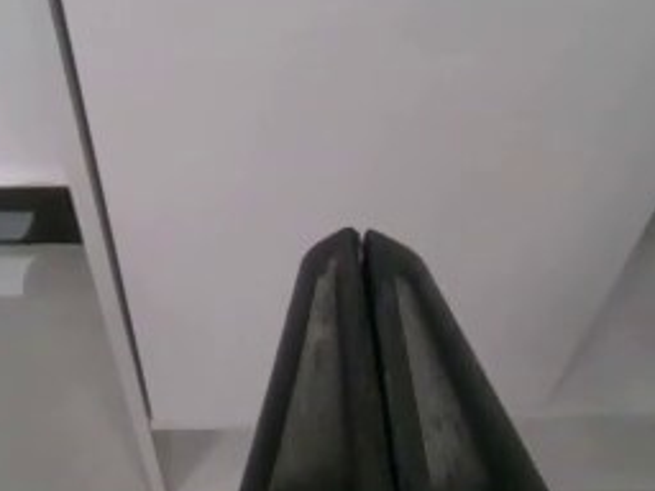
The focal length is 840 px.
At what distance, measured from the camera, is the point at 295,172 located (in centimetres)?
30.2

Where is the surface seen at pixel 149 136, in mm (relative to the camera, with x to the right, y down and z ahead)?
(-61, -37, 284)

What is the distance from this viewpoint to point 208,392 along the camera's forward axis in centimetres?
41.5

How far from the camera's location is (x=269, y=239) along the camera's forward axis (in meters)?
0.33

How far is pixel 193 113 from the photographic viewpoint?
278mm

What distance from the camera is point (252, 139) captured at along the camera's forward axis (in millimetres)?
289

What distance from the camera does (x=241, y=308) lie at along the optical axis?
1.182 ft

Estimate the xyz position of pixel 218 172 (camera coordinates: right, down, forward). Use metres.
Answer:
(-0.039, -0.026, 0.299)

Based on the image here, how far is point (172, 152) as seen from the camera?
0.29 m

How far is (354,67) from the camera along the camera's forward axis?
271mm

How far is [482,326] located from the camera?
37.8 centimetres
